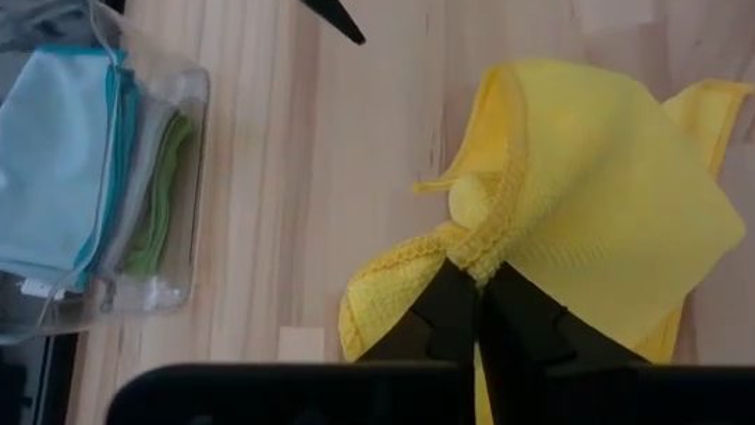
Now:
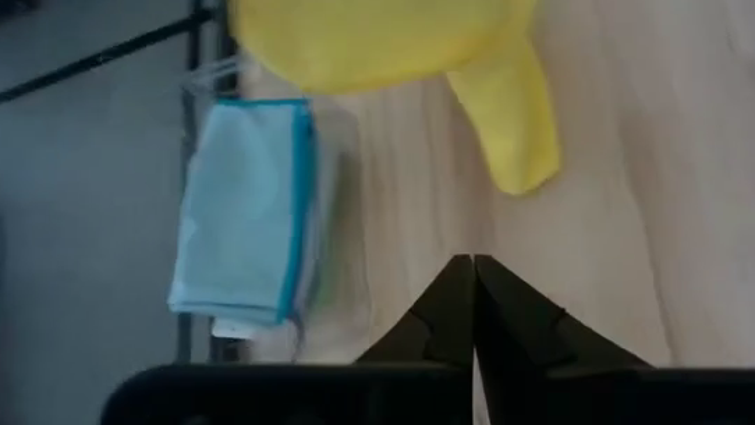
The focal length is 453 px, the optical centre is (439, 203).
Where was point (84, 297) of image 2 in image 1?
hidden
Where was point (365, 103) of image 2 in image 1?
[221, 62]
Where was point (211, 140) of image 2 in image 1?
[22, 87]
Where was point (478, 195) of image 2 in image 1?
[301, 172]
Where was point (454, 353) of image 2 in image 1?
on the gripper
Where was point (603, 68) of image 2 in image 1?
[441, 40]
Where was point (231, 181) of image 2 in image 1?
[46, 134]
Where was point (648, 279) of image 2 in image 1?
hidden
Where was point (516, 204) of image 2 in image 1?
[333, 185]
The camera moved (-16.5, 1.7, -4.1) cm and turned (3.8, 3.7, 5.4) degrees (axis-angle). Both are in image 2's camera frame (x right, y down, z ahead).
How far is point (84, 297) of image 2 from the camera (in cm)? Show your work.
Same point in image 1: hidden, so can't triangulate
Depth by eye ≈ 188.9 cm
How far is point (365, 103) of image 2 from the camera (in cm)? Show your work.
Same point in image 1: (221, 62)
Lens distortion: small
Corrected for the turn = (221, 62) rotated by (-3.8, -3.7, -5.4) degrees = (177, 113)
Parallax in x = 177 - 365 = -188 px
Pixels from centre = 177 - 439 = -262 px
Depth = (focal length · move right - pixels from centre · move ahead) / parallax = (453 · (-16.5) - (-262) · (-4.1)) / (-188) = (-7474.5 - 1074.2) / (-188) = -8548.7 / (-188) = 45.5 cm
